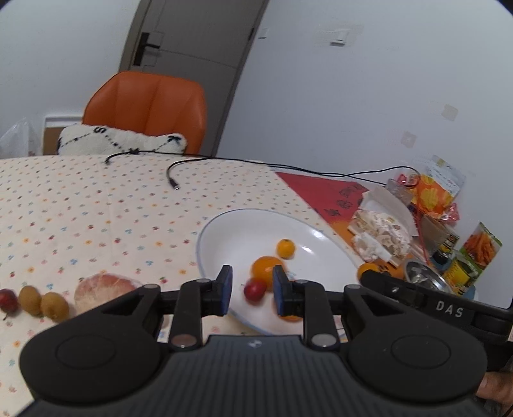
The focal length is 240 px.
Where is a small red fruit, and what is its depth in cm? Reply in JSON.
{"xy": [255, 290], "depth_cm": 22.6}
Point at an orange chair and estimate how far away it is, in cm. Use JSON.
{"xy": [151, 112], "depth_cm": 76.0}
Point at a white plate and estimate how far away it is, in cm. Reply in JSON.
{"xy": [224, 231], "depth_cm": 28.4}
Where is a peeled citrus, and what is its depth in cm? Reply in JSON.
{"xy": [103, 289], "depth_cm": 16.8}
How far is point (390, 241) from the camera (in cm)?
40.2
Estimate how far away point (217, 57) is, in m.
1.388
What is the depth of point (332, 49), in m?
0.914
